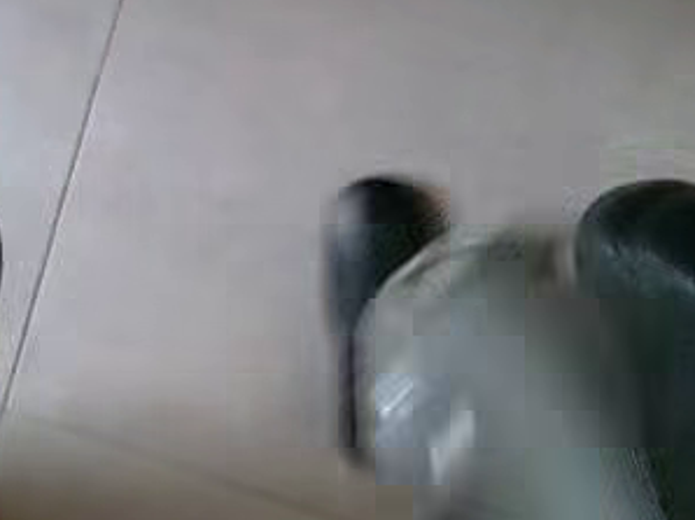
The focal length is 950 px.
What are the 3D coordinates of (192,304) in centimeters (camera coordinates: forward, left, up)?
(64.0, 10.6, -3.0)

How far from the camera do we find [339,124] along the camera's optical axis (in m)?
0.624

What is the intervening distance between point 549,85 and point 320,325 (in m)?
0.219

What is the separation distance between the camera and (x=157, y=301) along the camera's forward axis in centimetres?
63.8

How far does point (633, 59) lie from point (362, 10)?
178 millimetres

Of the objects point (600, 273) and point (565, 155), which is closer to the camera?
point (600, 273)

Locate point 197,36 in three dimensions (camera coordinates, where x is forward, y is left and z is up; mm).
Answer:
(610, 99, 149)

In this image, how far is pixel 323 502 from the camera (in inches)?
26.06

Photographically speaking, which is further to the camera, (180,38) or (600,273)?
(180,38)

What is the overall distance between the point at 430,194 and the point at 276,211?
103mm

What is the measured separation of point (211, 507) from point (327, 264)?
18.8cm

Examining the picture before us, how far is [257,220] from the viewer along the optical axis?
632 mm

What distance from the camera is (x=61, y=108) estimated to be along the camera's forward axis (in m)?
0.613

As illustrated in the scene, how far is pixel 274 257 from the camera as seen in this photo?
63.7 cm

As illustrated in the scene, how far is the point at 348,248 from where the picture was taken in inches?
24.75

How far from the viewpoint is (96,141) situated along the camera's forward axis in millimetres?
618

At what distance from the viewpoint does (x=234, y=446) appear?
655 mm

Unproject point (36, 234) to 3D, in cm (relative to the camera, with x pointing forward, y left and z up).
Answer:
(62.6, 21.3, 1.7)

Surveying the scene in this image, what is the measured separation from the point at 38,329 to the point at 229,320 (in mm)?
133

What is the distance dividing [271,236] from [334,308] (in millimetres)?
65
